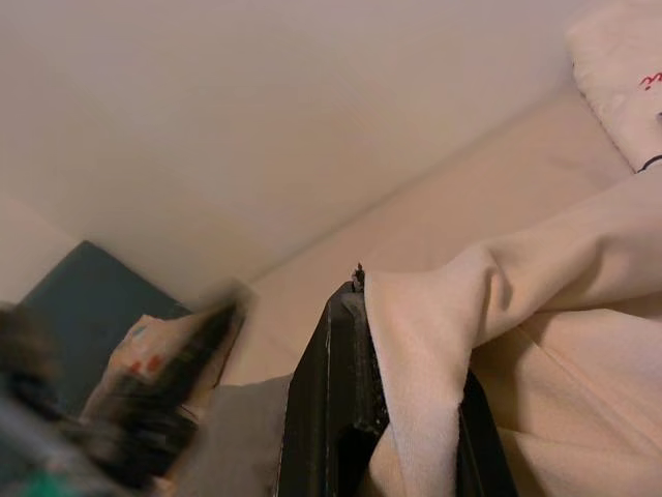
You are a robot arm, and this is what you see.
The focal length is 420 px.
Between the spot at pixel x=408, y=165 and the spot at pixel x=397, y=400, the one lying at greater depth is the spot at pixel x=408, y=165.
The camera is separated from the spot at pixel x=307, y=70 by 82.5 cm.
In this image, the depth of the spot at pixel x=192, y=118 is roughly 89.7 cm.
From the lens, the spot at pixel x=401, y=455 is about 6.3 cm away.
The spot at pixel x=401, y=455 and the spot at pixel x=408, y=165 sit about 87.9 cm from each other.
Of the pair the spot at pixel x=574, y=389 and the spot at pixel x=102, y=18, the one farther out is the spot at pixel x=102, y=18.
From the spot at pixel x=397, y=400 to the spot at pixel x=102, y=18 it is 96.9 cm.
